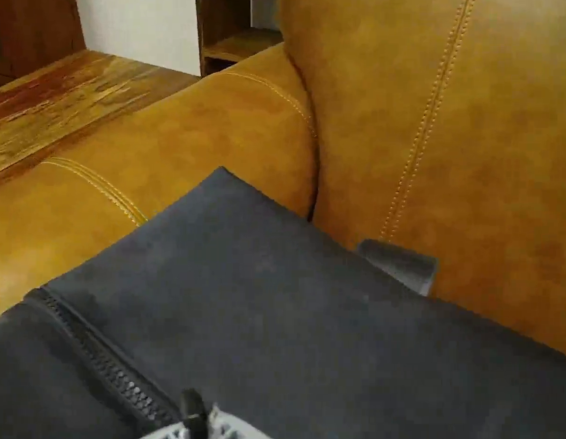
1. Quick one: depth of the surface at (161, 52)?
About 219.7cm.
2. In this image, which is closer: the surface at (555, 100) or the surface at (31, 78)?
The surface at (555, 100), I think.
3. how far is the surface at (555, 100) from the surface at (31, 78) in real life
That's roughly 122.6cm.
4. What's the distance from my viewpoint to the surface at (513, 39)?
Its depth is about 46.2cm.
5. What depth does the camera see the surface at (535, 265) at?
Around 47.2cm.
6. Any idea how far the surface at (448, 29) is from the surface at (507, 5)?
Close to 6.0cm.
